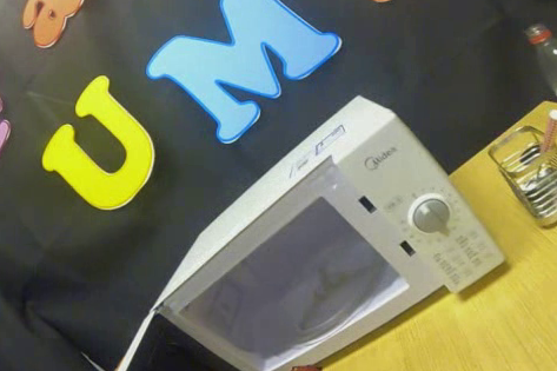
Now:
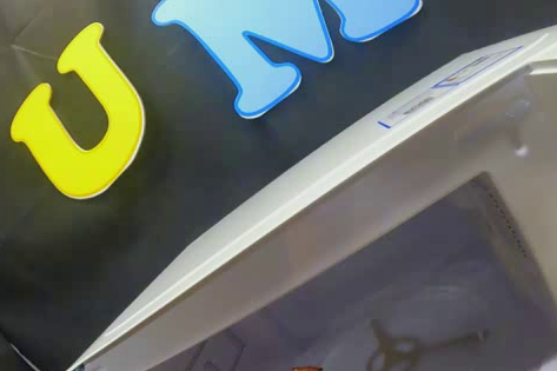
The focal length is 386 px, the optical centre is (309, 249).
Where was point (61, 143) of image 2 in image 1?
[89, 169]
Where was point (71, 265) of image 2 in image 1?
[108, 258]
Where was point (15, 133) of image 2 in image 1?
[47, 164]
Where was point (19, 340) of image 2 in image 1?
[65, 328]
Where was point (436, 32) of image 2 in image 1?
[355, 61]
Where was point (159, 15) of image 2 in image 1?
[152, 71]
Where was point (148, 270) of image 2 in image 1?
[169, 254]
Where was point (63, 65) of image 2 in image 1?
[80, 110]
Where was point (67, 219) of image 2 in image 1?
[99, 226]
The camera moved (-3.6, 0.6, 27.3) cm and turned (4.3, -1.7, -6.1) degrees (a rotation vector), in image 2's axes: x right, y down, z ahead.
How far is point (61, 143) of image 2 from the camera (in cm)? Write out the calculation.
In image 1: (89, 169)
Lens distortion: too large to triangulate
Estimated depth ≈ 58.4 cm
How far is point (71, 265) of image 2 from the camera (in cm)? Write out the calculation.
In image 1: (108, 258)
Lens distortion: too large to triangulate
Estimated depth ≈ 65.2 cm
